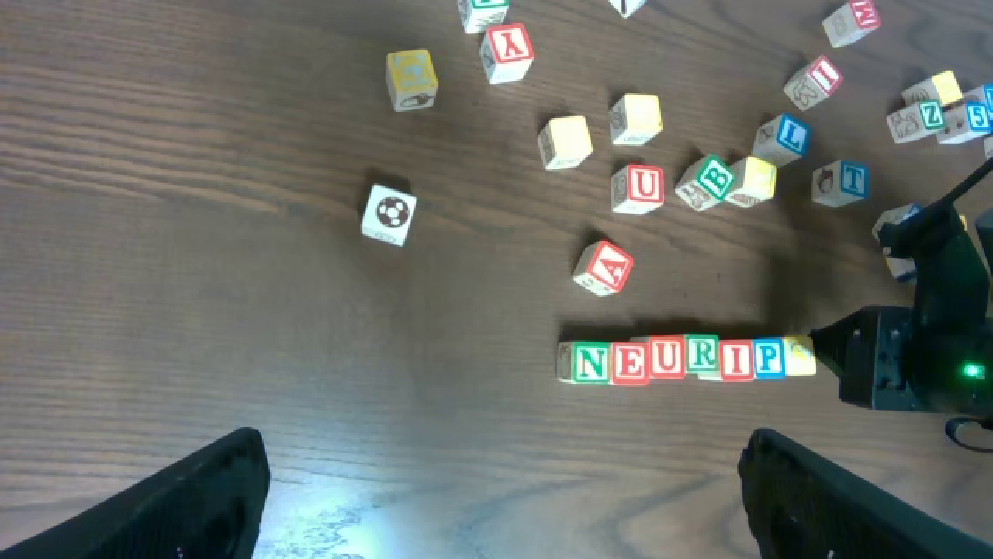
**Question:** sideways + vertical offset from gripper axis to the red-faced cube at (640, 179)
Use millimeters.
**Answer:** It's 108 millimeters right and 29 millimeters down.

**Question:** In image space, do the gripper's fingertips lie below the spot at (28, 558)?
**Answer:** No.

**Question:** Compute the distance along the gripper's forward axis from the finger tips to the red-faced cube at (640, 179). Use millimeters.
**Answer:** 314 millimeters along the approach axis.

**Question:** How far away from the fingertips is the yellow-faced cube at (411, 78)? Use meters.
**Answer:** Estimated at 0.321 meters.

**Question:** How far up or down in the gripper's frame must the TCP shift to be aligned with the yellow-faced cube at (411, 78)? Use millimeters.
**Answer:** Go 44 millimeters up.

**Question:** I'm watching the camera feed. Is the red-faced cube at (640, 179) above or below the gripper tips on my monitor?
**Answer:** The red-faced cube at (640, 179) appears above the gripper tips in the shot.

